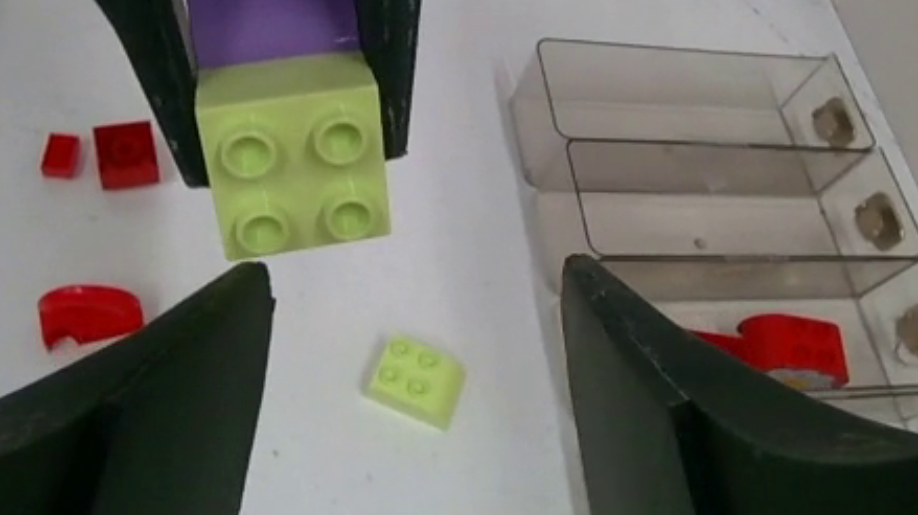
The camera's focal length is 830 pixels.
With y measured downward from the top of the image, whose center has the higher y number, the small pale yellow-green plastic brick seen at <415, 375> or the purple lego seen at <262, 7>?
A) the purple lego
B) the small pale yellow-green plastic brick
B) the small pale yellow-green plastic brick
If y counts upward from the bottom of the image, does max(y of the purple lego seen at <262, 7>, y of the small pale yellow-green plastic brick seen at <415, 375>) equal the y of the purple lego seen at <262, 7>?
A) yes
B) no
A) yes
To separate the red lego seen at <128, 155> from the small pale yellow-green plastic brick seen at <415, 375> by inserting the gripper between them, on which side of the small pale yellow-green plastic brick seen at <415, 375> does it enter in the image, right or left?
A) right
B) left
B) left
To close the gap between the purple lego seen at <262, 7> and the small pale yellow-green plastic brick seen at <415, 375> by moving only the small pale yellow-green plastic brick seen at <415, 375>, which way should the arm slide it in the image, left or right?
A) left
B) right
A) left
